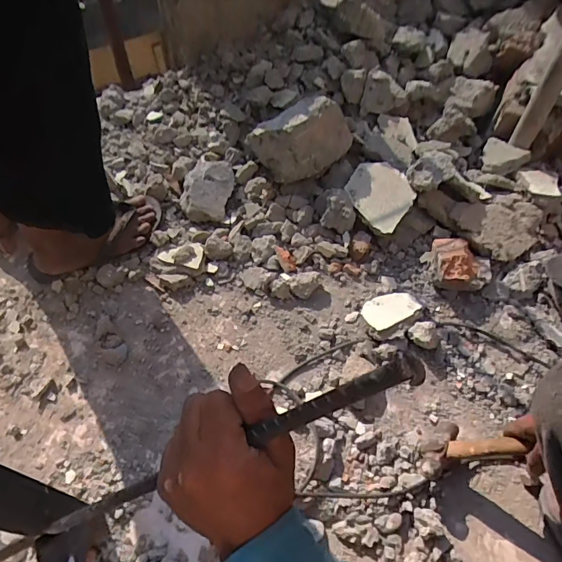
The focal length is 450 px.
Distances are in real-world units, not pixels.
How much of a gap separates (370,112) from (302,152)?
0.802 ft

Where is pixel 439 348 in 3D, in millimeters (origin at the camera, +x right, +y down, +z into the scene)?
(265, 113, 750)

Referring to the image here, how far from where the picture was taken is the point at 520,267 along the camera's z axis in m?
0.829

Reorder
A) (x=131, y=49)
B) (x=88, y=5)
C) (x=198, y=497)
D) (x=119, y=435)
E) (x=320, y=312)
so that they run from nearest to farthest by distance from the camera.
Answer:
(x=198, y=497)
(x=119, y=435)
(x=320, y=312)
(x=88, y=5)
(x=131, y=49)

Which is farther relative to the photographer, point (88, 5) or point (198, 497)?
point (88, 5)

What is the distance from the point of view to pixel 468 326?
78.6 centimetres

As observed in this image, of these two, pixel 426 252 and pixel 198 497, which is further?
pixel 426 252

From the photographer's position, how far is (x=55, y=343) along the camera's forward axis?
77.3cm

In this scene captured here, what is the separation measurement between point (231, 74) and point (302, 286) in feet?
1.849

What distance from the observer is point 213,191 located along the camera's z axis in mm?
904

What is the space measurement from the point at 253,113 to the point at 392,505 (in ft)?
2.706

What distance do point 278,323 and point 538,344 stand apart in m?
0.444

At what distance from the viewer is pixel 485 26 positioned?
3.612 ft

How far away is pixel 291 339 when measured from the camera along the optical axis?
2.538ft

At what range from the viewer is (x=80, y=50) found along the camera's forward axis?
1.752ft

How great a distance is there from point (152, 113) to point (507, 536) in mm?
1060

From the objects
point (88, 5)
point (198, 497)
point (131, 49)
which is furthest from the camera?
point (131, 49)

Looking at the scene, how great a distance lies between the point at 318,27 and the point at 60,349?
3.017 ft

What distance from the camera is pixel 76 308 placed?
809 millimetres

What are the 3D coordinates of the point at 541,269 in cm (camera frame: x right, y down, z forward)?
(48.4, -2.2, 83.3)

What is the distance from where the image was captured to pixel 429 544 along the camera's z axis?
0.595 metres

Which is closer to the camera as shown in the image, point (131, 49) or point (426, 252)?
point (426, 252)

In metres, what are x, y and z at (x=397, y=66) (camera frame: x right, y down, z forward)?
(0.271, -0.500, 1.043)
